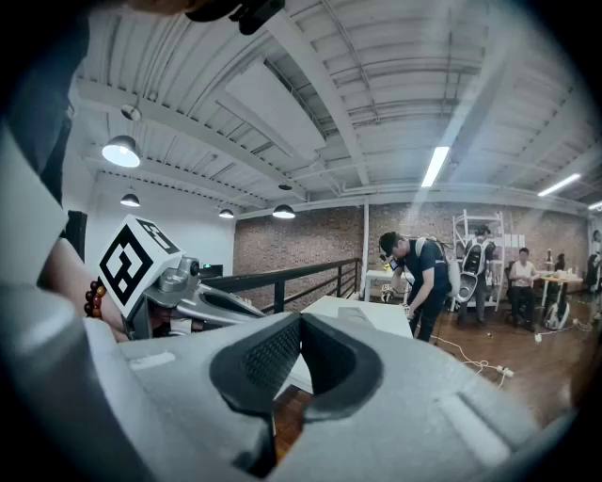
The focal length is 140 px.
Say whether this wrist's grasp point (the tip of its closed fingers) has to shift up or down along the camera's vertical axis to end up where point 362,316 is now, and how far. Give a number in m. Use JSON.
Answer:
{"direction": "down", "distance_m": 0.299}

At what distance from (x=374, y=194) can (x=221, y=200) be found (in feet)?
16.660

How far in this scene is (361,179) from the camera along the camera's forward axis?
109.47 inches

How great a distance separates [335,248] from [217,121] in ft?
11.753

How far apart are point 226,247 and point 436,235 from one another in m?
6.657

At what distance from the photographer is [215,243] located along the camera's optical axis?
487.4cm

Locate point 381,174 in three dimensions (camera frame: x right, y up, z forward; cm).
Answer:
(180.8, 156.7, 294.2)

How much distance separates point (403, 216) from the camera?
2933 mm

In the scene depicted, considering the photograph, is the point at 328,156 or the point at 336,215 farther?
the point at 336,215

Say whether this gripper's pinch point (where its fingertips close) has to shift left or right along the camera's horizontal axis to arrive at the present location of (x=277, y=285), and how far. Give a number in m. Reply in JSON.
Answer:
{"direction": "left", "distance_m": 0.171}

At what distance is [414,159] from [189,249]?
21.586 feet

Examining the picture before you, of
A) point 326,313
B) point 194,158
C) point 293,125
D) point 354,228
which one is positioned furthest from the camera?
point 354,228

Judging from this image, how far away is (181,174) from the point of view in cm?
260.6

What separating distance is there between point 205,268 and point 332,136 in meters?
5.533

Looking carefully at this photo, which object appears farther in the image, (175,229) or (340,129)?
(175,229)

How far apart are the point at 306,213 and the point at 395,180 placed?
2.602 m

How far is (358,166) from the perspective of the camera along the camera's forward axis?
91.81 inches

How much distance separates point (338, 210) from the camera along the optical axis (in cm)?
375.5

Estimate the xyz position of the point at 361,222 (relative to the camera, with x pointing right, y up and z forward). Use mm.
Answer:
(1441, 470, 3437)

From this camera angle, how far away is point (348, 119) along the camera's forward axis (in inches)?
60.57

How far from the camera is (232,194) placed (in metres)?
3.870

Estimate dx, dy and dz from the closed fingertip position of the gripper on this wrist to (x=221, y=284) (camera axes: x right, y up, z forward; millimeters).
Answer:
(-355, -137, 452)

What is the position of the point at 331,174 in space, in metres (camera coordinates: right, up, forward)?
(0.614, 1.510, 3.032)

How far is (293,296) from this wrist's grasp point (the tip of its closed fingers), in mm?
1071

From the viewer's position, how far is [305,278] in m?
3.942

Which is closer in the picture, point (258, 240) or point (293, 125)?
point (293, 125)

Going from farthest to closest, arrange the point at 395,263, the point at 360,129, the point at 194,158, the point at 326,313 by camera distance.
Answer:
the point at 194,158, the point at 360,129, the point at 395,263, the point at 326,313
